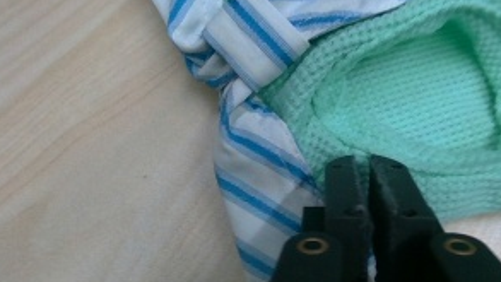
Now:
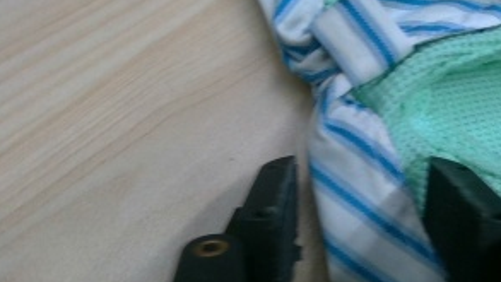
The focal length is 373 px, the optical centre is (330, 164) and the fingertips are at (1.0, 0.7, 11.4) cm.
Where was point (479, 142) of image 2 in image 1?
[398, 130]
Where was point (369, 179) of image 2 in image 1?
[279, 186]
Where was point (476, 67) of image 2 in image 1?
[390, 49]
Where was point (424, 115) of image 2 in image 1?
[341, 108]
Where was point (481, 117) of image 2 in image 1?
[402, 100]
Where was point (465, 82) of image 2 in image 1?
[384, 66]
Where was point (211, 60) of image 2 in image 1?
[117, 74]
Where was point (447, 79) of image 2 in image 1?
[364, 65]
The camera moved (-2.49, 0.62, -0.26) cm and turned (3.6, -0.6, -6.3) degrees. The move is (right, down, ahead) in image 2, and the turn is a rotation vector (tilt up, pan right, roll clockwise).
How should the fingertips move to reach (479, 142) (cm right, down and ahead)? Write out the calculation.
Same point in image 1: (398, 130)
Lens distortion: small
With the camera's turn undone = (398, 130) rotated by (-3.6, 0.6, 6.3) degrees = (404, 161)
Shift in x = 404 - 479 = -75 px
Pixels from centre = 404 - 330 = 74 px
Depth = (focal length * move right - pixels from centre * move ahead) / shift = (373 * (-2.49) - 74 * (-0.26)) / (-75) = (-928.77 - (-19.24)) / (-75) = -909.53 / (-75) = 12.1 cm
Right of the camera = (x - centre x) * depth / focal length = (479 - 330) * 12.1 / 373 = 4.8 cm
Down from the camera = (y - centre y) * depth / focal length = (142 - 164) * 12.1 / 373 = -0.7 cm
From the fingertips = (right, down, depth) - fingertips = (4.8, -0.7, 12.1) - (1.0, 0.7, 11.4) = (3.8, -1.4, 0.7) cm
Between the fingers? maybe
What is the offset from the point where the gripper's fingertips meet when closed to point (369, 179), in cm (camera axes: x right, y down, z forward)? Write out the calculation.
Same point in image 1: (279, 186)
Lens distortion: small
With the camera's turn undone = (279, 186) rotated by (-3.6, 0.6, 6.3) degrees = (279, 204)
Shift in x = 279 - 369 = -90 px
Pixels from centre = 279 - 330 = -51 px
Depth = (focal length * move right - pixels from centre * move ahead) / shift = (373 * (-2.49) - (-51) * (-0.26)) / (-90) = (-928.77 - 13.26) / (-90) = -942.03 / (-90) = 10.5 cm
Right of the camera = (x - centre x) * depth / focal length = (369 - 330) * 10.5 / 373 = 1.1 cm
Down from the camera = (y - centre y) * depth / focal length = (179 - 164) * 10.5 / 373 = 0.4 cm
From the fingertips = (right, down, depth) - fingertips = (1.1, 0.4, 10.5) - (1.0, 0.7, 11.4) = (0.1, -0.3, -0.9) cm
Between the fingers? yes
